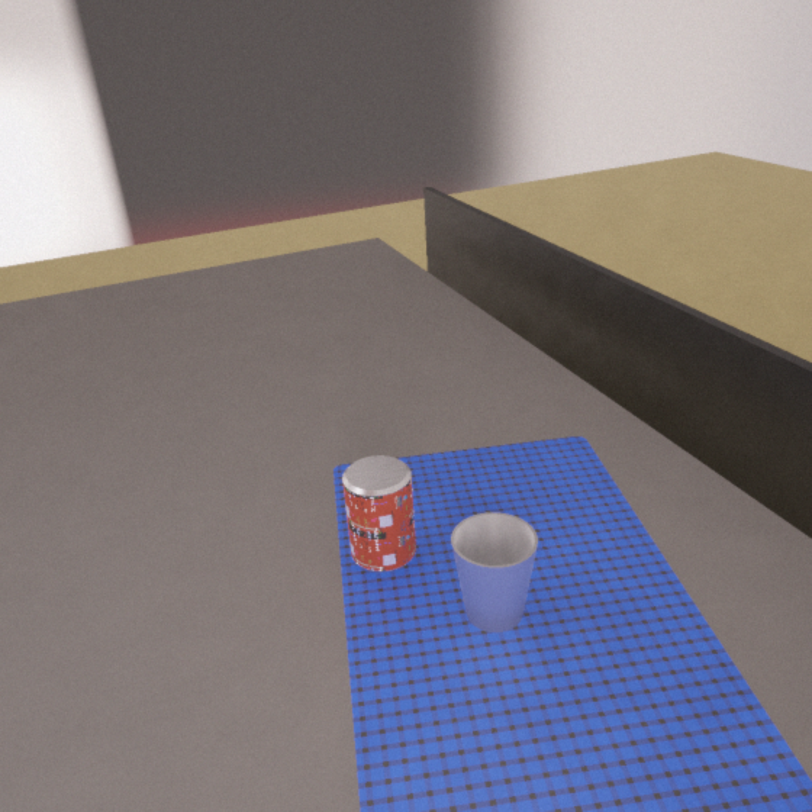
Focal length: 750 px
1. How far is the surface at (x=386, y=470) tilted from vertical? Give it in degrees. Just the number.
90
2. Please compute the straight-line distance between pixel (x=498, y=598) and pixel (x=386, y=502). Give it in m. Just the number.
0.151
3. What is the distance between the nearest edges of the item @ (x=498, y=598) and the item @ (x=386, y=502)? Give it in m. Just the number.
0.074
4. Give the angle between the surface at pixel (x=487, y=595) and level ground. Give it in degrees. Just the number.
82
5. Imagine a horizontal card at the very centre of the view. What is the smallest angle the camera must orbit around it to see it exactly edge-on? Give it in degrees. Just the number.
29
